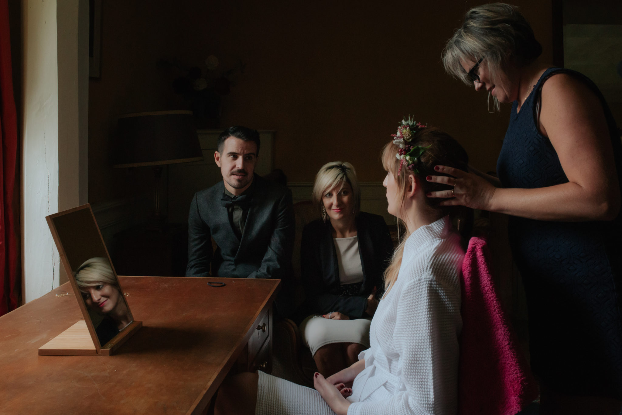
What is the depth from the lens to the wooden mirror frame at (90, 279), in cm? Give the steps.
Opposite edges: (88, 204), (79, 355)
Physical span across the view ~ 33.5 cm
Span in pixels = sqrt((88 - 79)**2 + (355 - 204)**2) = 151 px
Focal length ~ 450 px
Depth = focal length * physical span / span in pixels = 450 * 33.5 / 151 = 99.8 cm
